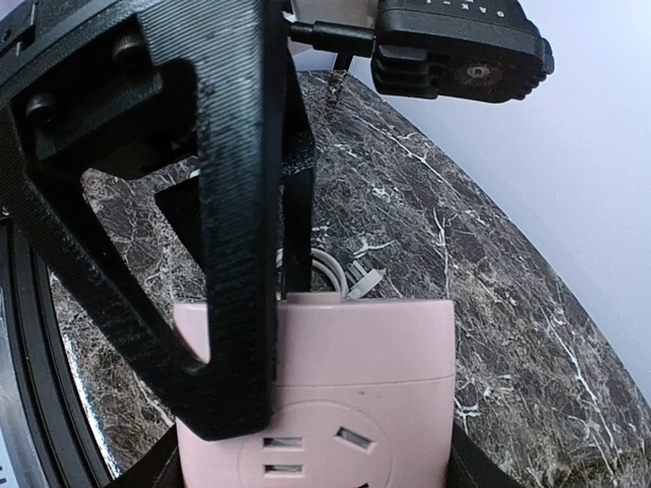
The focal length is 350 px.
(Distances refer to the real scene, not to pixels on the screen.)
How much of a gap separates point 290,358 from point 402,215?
46.6 centimetres

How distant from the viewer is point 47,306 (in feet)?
0.916

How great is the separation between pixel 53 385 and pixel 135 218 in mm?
213

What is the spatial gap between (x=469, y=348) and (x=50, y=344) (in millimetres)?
464

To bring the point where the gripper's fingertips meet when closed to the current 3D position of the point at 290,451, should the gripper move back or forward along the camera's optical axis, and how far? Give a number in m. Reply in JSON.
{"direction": "back", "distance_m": 0.031}

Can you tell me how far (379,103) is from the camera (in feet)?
2.410

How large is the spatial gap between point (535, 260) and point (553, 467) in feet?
1.163

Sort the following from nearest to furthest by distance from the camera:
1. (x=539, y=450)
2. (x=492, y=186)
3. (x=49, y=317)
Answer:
(x=49, y=317) < (x=539, y=450) < (x=492, y=186)

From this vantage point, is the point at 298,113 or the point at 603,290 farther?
the point at 603,290

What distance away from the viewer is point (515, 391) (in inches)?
14.29

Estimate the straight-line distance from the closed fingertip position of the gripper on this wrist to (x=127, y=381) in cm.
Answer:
25.3

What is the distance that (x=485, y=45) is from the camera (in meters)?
0.074

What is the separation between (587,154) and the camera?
45.7cm

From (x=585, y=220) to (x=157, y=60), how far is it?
0.675 metres

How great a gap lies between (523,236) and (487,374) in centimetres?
32.1

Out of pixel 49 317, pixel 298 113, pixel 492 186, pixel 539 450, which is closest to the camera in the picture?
pixel 298 113

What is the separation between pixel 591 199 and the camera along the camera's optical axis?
18.66 inches

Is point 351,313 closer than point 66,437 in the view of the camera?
Yes

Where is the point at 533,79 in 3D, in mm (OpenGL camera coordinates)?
(66, 50, -84)

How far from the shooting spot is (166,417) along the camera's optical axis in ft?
0.275

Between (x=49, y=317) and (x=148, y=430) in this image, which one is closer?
(x=148, y=430)

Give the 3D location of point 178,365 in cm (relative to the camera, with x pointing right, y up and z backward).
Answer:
(-2.3, -2.0, -5.3)

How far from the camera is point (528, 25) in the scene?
0.232ft

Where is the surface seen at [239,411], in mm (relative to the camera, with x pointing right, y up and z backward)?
(-13, -29, -54)

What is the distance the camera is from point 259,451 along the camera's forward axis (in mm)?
62

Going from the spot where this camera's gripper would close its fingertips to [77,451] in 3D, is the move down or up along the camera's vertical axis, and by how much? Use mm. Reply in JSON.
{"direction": "down", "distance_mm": 124}

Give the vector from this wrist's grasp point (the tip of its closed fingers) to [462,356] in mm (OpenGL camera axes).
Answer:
(175, -81, -285)
